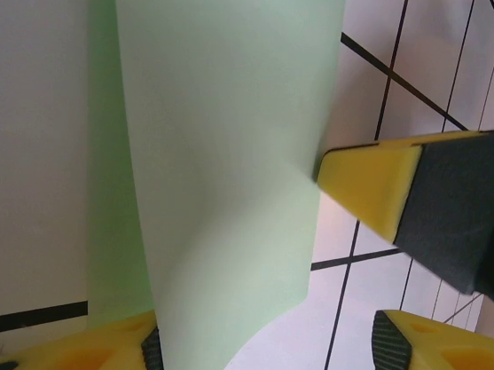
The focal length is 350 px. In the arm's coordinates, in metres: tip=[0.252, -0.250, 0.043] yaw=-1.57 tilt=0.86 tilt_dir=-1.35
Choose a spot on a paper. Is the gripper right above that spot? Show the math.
Paper: pixel (230, 62)
Spot straight below the gripper: (200, 281)
Offset right in the picture ≈ 0.015 m
Offset up in the picture ≈ 0.068 m
Picture right, in the arm's axes = (cos(yaw), sin(yaw)) = (cos(-1.57), sin(-1.57)) = (0.001, -1.000)
Picture up, in the arm's axes = (-sin(yaw), cos(yaw)) = (1.000, 0.001)
Move = offset right * picture right + offset up * picture up = 0.015 * (0.001, -1.000) + 0.068 * (1.000, 0.001) = (0.068, -0.015) m
Target = tip + move = (0.252, -0.250) + (0.068, -0.015) = (0.320, -0.265) m
Length of the move = sqrt(0.068^2 + (-0.015)^2) = 0.070 m
Lined up (within 0.02 m)? 0.070 >= 0.02, so no
